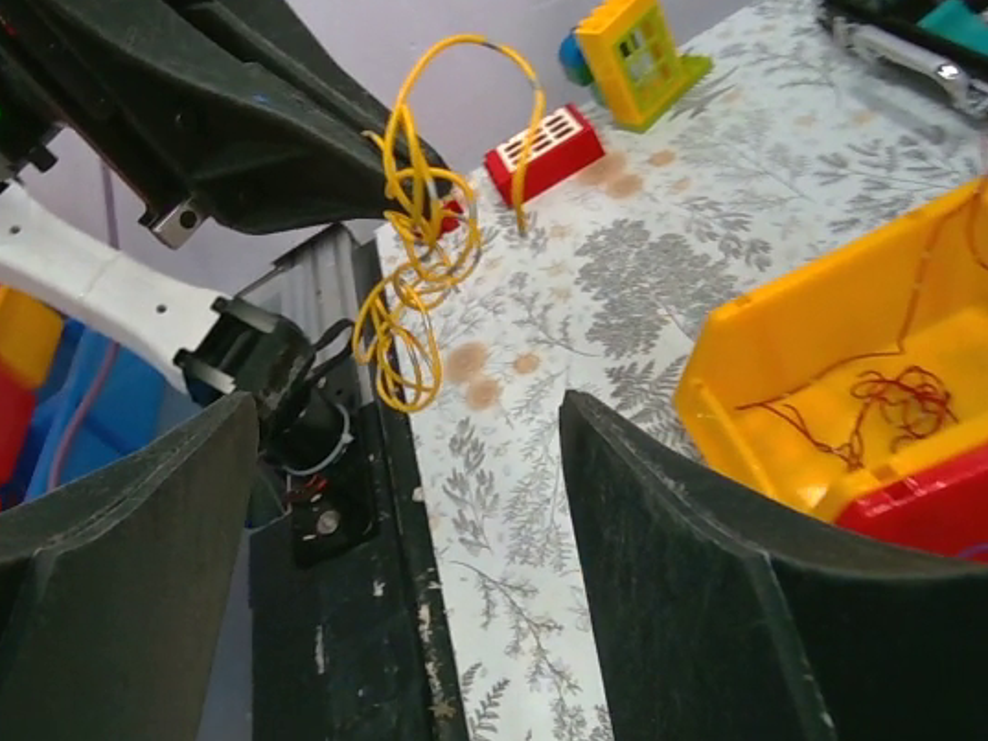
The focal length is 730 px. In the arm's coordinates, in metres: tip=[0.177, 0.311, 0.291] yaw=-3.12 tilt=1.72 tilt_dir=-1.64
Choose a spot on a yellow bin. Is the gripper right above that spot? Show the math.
Yellow bin: at (768, 344)
Spot straight below the gripper: below the picture
Error right in the picture: about 0.089 m
Error up in the picture: about 0.180 m
Picture right, in the arm's axes = (cos(yaw), sin(yaw)) = (cos(-3.12), sin(-3.12)) = (-1.000, -0.022)
Picture up, in the arm's axes = (-sin(yaw), cos(yaw)) = (0.022, -1.000)
Move = error right * picture right + error up * picture up = 0.089 * (-1.000, -0.022) + 0.180 * (0.022, -1.000) = (-0.085, -0.182) m
Target = tip + move = (0.177, 0.311) + (-0.085, -0.182) = (0.092, 0.129) m
Distance to move = sqrt((-0.085)^2 + (-0.182)^2) = 0.201 m
Lined up (within 0.02 m)? 0.201 >= 0.02, so no
